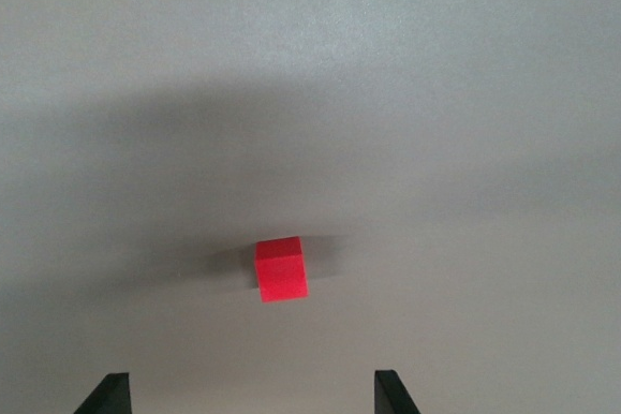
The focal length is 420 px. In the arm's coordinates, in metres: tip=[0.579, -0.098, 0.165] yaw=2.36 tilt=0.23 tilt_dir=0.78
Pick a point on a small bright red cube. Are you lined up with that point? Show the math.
Small bright red cube: at (279, 259)
Where the gripper would land: (264, 228)
Error right in the picture ≈ 0.011 m
Error up in the picture ≈ -0.011 m
Picture right, in the arm's axes = (cos(yaw), sin(yaw)) = (cos(2.36), sin(2.36)) = (-0.710, 0.704)
Picture up, in the arm's axes = (-sin(yaw), cos(yaw)) = (-0.704, -0.710)
Move = error right × picture right + error up × picture up = 0.011 × (-0.710, 0.704) + (-0.011) × (-0.704, -0.710) = (0.000, 0.016) m
New position = tip + move = (0.579, -0.098) + (0.000, 0.016) = (0.579, -0.082) m
Length of the move = √(0.000² + 0.016²) = 0.016 m
Lined up (within 0.02 m)? 0.016 < 0.02, so yes
